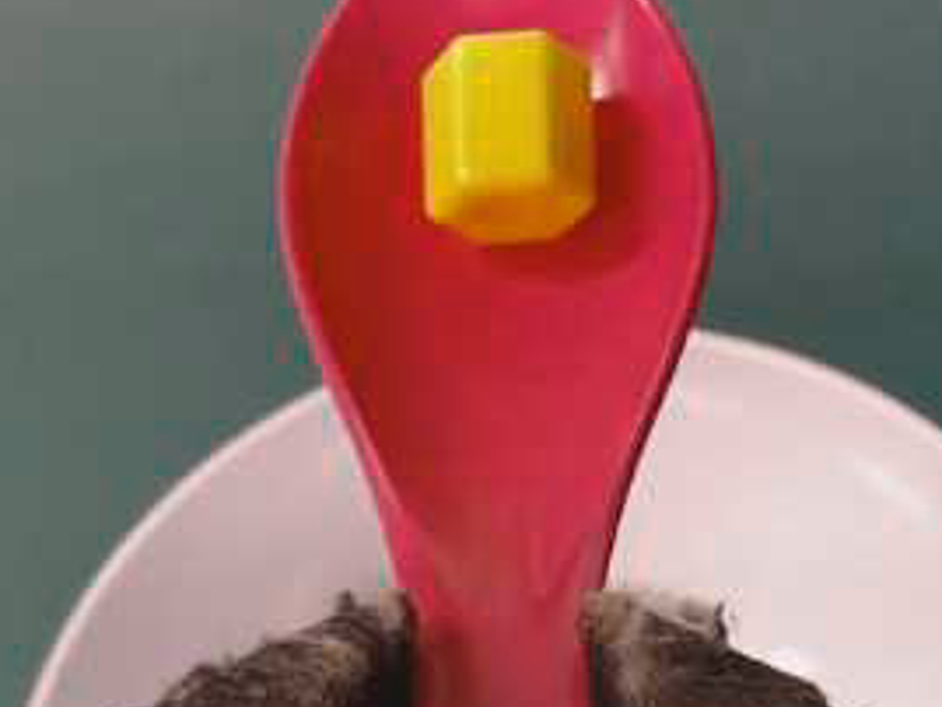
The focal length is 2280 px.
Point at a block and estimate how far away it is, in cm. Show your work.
Position in the image: (513, 138)
Edges: (504, 33), (512, 243)
Span in pixels = √((512 − 504)² + (243 − 33)²) = 210 px
Physical span ≈ 1.4 cm
Distance from the camera = focal length × physical span ÷ span in pixels = 2280 × 1.4 ÷ 210 = 15.2 cm
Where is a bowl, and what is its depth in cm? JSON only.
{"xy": [898, 551], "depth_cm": 33.5}
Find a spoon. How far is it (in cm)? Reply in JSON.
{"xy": [499, 358], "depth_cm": 15.2}
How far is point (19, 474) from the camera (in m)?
0.410
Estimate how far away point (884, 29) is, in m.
0.441
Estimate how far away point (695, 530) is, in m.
0.351
